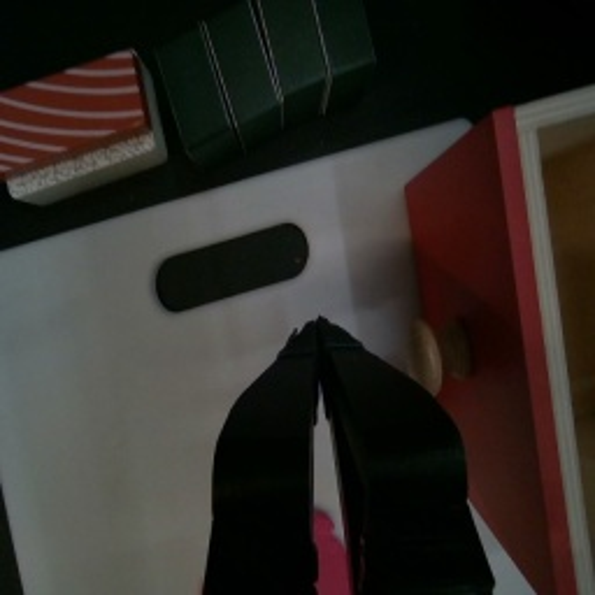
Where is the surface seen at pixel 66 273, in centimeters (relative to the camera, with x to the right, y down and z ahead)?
(-12.5, -1.0, 19.5)

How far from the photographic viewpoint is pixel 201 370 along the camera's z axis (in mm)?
201

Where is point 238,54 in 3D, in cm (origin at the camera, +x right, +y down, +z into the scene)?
(-2.7, -8.3, 16.5)

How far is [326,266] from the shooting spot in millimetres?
202

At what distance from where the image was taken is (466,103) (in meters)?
0.204

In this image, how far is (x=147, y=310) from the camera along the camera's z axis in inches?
7.81

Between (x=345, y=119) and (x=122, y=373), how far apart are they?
161 mm

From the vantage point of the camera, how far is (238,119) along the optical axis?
0.548ft

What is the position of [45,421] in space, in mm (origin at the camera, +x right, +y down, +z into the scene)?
(-138, 51, 198)

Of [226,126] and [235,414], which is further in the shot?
[226,126]

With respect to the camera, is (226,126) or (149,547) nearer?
(226,126)

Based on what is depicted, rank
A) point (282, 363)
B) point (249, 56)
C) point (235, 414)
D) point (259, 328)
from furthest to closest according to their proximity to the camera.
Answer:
point (259, 328) → point (249, 56) → point (282, 363) → point (235, 414)

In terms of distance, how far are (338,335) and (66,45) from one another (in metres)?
0.189

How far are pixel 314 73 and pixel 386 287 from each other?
0.092 metres

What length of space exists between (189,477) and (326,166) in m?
0.150

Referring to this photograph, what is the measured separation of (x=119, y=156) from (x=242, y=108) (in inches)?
2.52

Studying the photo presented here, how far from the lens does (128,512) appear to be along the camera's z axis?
20.2cm

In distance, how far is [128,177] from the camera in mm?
196

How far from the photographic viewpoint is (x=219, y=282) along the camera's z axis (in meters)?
0.200

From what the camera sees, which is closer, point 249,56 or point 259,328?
point 249,56

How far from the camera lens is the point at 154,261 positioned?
19.8 cm

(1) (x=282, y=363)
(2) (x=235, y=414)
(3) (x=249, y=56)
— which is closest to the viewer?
(2) (x=235, y=414)

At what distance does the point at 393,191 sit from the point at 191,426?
149mm
